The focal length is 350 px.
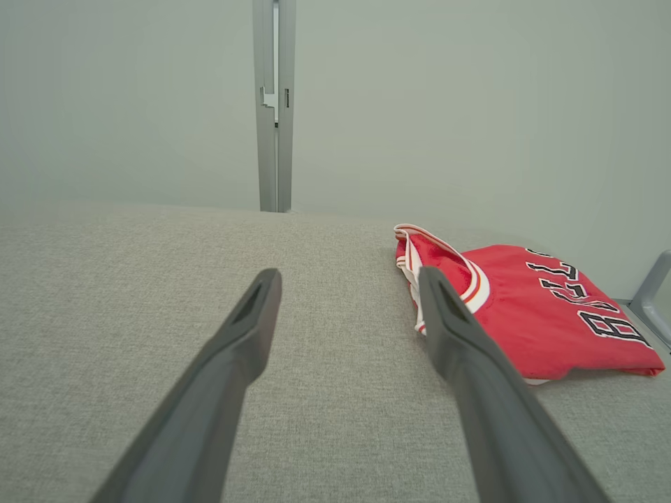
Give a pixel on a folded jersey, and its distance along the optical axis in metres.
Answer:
(557, 321), 0.284 metres

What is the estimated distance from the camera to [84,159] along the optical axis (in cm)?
67.8

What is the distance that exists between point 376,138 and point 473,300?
1.537ft

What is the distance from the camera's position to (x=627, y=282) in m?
0.892

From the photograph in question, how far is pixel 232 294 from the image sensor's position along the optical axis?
1.019 ft

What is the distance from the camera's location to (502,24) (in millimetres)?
577

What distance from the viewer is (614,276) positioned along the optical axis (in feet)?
2.878

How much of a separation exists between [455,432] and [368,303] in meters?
0.128

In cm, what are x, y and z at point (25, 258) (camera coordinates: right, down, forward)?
(-30.3, 0.7, 32.6)

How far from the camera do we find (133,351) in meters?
0.249

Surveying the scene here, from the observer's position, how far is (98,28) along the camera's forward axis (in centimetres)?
56.5

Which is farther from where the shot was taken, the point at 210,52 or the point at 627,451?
the point at 210,52

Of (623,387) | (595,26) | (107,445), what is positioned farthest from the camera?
(595,26)

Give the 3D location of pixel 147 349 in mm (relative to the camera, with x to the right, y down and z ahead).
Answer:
(-138, 72, 251)

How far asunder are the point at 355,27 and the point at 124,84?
425mm

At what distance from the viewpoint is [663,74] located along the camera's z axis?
0.623 m

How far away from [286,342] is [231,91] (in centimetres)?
53.2

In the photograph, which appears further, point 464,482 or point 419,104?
point 419,104
